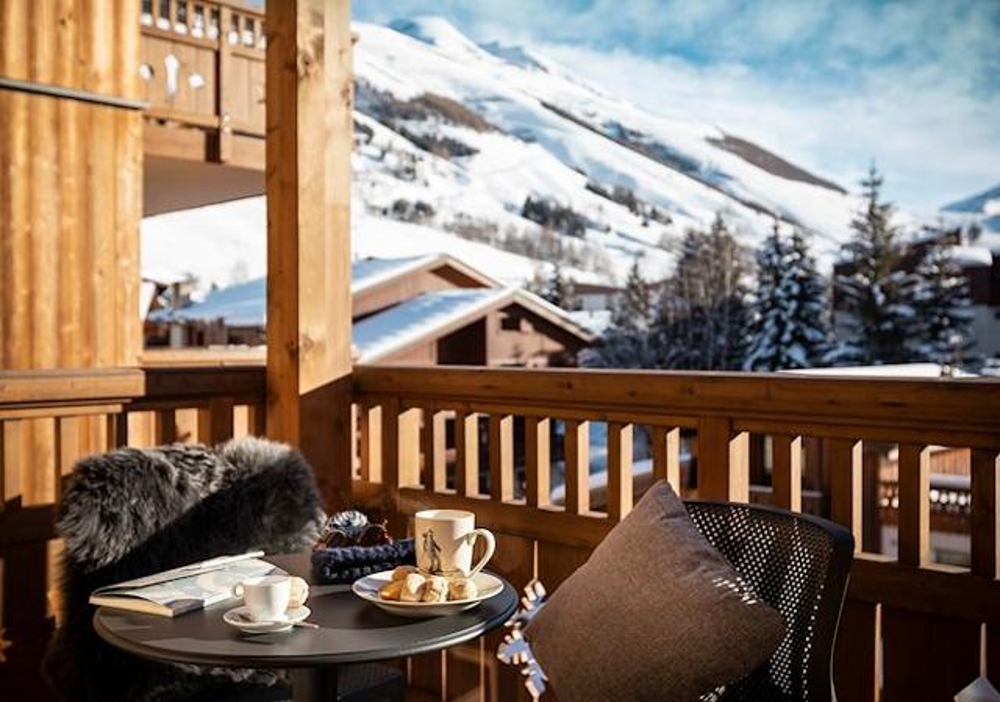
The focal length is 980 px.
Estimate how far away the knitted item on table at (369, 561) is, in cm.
174.2
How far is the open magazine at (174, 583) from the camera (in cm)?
162.9
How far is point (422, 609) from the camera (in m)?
1.532
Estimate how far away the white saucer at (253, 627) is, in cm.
143.5
